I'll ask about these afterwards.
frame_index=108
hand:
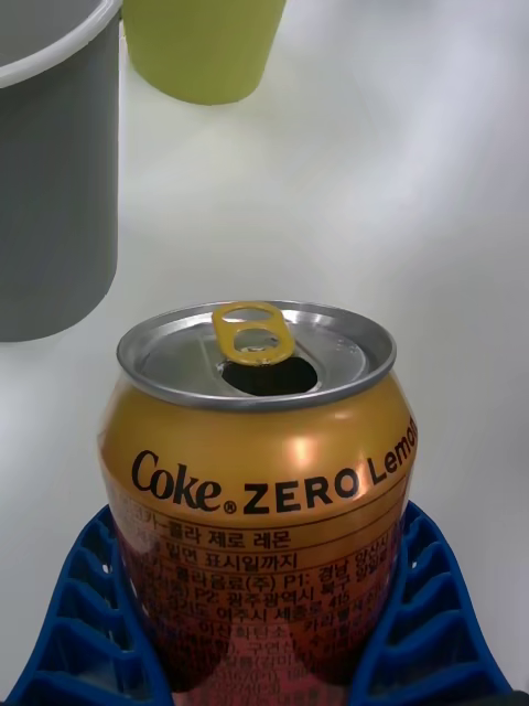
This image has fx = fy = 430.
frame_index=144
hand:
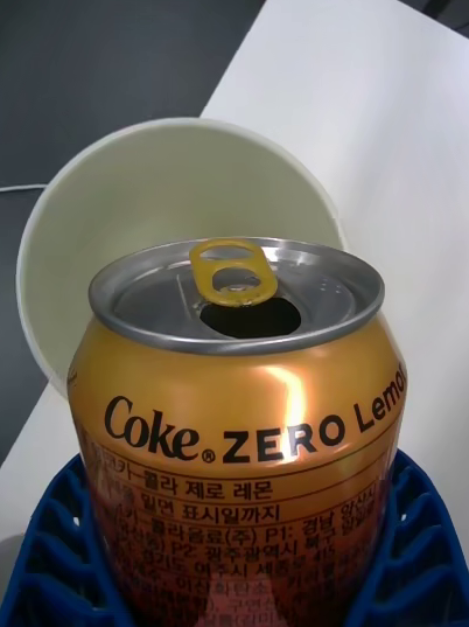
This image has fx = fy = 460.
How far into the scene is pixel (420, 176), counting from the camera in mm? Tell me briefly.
Depth: 591 mm.
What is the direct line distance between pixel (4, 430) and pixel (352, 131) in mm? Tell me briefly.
approx 1066 mm
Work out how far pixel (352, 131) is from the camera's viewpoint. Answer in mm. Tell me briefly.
About 589 mm.
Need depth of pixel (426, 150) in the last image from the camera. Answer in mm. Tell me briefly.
Roughly 599 mm.
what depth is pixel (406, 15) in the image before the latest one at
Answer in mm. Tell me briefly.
About 655 mm.
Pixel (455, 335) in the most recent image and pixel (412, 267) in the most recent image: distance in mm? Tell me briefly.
Approximately 98 mm.
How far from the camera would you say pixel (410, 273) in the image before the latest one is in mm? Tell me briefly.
Approximately 460 mm.
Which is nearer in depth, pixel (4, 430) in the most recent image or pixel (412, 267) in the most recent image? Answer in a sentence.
Pixel (412, 267) in the most recent image is the nearer one.
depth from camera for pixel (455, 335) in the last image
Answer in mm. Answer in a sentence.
That's 560 mm.
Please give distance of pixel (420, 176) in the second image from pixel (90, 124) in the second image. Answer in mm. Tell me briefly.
approx 1062 mm
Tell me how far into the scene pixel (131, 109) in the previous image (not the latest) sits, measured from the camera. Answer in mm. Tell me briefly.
Close to 464 mm.
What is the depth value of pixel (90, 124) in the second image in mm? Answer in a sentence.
It's about 1326 mm away.
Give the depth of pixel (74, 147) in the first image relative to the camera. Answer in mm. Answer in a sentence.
It's about 209 mm away.
